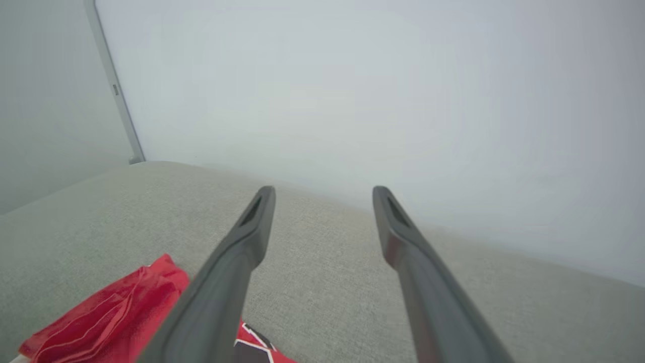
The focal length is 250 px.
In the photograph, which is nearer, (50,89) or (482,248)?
(482,248)

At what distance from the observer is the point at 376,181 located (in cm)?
56.4

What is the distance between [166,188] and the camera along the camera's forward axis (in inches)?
19.48

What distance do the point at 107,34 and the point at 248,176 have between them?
27.81 inches

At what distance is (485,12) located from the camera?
37.4 cm

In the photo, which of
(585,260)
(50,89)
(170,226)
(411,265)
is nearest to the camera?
(411,265)

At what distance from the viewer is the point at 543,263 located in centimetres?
33.7

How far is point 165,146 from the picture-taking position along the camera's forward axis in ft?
2.99

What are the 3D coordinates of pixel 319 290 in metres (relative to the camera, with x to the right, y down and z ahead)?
(-0.001, 0.128, 0.278)

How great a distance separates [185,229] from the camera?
1.220 ft

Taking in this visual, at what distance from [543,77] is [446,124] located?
15.4 centimetres

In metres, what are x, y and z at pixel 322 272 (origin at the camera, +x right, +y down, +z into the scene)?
(0.002, 0.116, 0.301)

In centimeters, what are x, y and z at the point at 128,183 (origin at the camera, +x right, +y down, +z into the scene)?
(-40.8, 1.2, 51.5)

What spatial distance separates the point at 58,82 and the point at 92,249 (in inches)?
30.10

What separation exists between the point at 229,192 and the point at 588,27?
636mm

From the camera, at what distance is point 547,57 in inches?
14.15

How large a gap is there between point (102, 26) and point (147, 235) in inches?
35.25

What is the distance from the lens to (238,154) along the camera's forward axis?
2.418 ft

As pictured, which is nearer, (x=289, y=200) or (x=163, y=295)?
(x=163, y=295)

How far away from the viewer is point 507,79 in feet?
1.29

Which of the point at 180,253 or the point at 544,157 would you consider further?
the point at 544,157

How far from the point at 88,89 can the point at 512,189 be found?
1.25 meters

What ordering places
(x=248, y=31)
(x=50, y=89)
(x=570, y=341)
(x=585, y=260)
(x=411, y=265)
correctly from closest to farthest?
(x=411, y=265) → (x=570, y=341) → (x=585, y=260) → (x=248, y=31) → (x=50, y=89)
